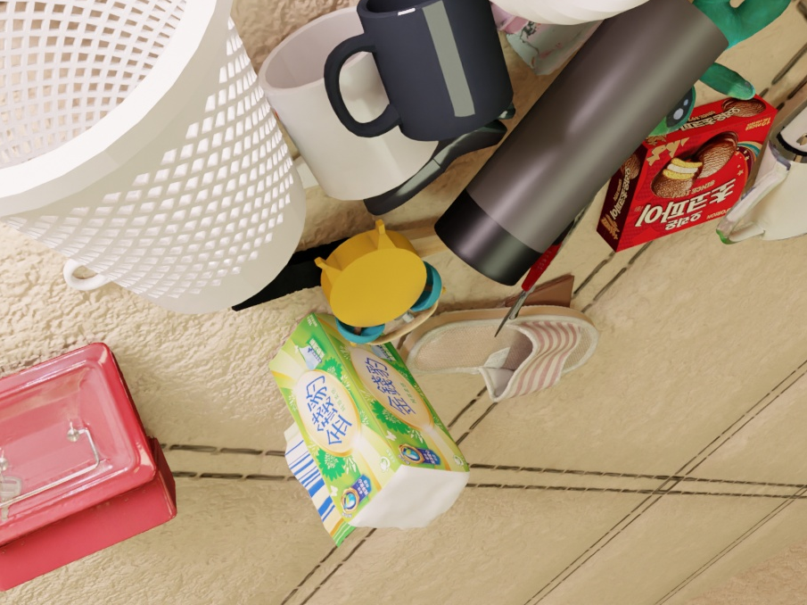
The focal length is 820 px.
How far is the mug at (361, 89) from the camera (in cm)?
54.8
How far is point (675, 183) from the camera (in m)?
0.806
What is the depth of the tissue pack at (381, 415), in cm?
75.2
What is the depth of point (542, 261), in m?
0.747
